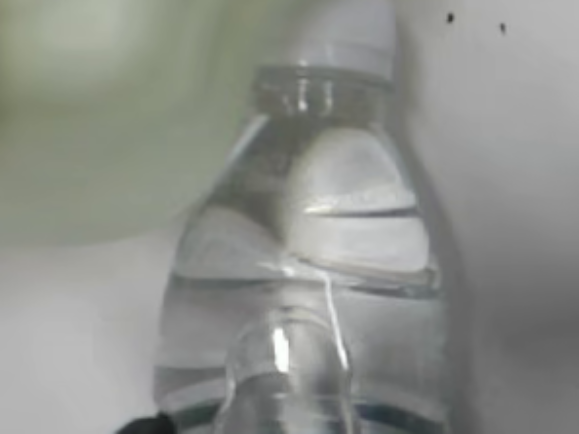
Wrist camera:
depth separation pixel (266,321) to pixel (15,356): 5.6 centimetres
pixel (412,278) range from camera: 16.6 centimetres
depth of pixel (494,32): 20.2 centimetres
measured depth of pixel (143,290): 21.1 centimetres
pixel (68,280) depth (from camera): 21.3 centimetres
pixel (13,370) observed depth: 21.5 centimetres
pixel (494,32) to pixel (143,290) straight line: 10.2 centimetres
